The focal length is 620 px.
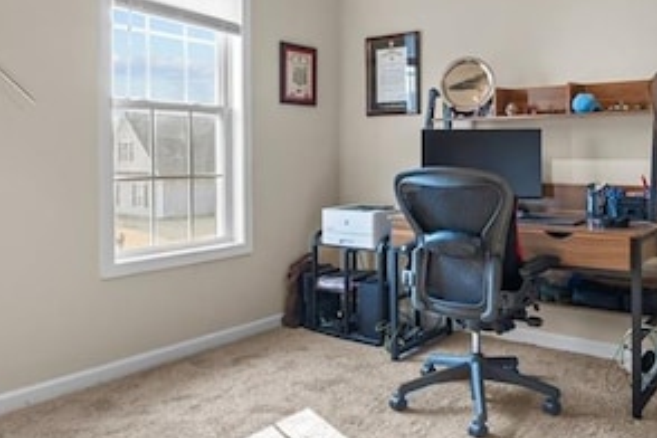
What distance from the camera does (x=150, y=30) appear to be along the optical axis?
3229 millimetres

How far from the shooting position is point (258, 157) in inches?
147

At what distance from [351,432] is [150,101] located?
75.9 inches

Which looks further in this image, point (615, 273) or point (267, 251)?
point (267, 251)

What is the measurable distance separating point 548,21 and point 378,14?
118 cm

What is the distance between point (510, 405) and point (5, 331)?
213cm

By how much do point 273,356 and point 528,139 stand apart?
175 centimetres

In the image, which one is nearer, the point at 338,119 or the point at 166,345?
the point at 166,345

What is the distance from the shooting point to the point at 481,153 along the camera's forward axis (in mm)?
3191

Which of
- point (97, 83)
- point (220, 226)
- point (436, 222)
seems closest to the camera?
point (436, 222)

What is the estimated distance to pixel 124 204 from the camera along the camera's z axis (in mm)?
3193

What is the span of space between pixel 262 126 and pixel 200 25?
2.24 ft

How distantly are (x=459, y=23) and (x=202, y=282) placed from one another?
6.91 ft

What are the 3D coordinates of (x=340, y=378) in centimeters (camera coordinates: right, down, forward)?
(8, 75, 300)

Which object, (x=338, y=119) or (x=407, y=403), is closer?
(x=407, y=403)

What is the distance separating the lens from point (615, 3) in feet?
9.73

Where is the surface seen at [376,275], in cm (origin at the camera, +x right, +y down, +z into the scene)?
(30, 32, 365)

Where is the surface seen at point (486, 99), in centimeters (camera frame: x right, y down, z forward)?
(89, -67, 331)

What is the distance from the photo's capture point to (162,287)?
131 inches

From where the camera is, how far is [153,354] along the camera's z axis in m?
3.28

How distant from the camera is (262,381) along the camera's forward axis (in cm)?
301

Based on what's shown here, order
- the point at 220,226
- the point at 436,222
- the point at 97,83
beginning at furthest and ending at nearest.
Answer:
1. the point at 220,226
2. the point at 97,83
3. the point at 436,222

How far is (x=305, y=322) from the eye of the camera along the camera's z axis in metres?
3.86
